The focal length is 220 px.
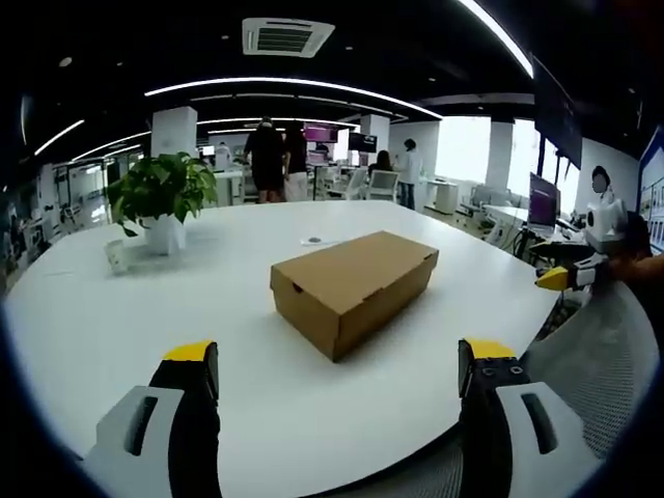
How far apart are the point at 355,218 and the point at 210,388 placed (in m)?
0.924

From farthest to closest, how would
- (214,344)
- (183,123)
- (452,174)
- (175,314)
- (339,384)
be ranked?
(452,174) → (183,123) → (175,314) → (339,384) → (214,344)

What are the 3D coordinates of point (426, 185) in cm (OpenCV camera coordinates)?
(200.2, -141.7, 459.5)

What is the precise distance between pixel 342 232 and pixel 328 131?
3187 millimetres

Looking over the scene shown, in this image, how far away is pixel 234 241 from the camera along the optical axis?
646 millimetres

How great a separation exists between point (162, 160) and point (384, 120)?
722.7 cm

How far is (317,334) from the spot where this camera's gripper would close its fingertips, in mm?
176

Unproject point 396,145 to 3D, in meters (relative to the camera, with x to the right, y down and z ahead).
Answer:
(1.926, -3.393, 6.616)

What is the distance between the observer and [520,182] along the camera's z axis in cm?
337.1

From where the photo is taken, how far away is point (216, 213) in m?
0.945

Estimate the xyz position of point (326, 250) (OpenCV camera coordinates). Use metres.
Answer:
(-0.023, 0.006, 0.397)

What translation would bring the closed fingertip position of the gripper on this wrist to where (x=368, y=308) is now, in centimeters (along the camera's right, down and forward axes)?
(4.1, 3.0, 15.5)

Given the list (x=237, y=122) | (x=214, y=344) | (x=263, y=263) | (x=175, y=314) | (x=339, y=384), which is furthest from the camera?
(x=237, y=122)

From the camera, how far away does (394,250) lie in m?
0.417

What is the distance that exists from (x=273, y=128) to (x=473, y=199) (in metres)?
4.150

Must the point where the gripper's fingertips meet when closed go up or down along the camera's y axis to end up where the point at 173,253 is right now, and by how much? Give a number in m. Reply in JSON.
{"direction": "up", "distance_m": 0.031}

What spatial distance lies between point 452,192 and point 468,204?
490 millimetres

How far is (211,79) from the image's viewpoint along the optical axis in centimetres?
248.4

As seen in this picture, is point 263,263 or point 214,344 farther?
point 263,263

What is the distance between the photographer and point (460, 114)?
14.429ft

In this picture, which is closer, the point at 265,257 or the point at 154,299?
the point at 154,299

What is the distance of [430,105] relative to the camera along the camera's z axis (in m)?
4.595

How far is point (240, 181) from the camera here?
300.5 cm

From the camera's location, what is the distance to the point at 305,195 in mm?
3047

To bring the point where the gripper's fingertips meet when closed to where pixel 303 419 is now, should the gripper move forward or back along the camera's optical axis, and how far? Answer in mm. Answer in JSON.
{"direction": "forward", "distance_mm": 66}

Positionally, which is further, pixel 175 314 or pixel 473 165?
pixel 473 165

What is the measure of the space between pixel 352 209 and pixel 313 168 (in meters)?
2.760
